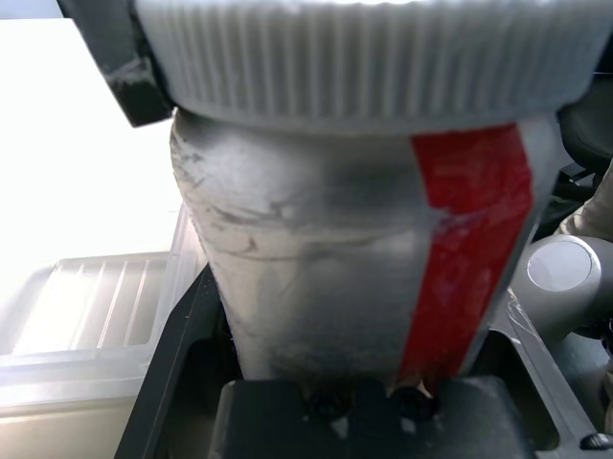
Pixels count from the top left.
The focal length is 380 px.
1. distance from camera to pixel [215, 380]?
around 83 mm
2. distance from camera to pixel [6, 394]?
around 170 mm
3. distance from camera to pixel [413, 176]?
around 48 mm
4. distance from camera to pixel [365, 368]?
around 64 mm
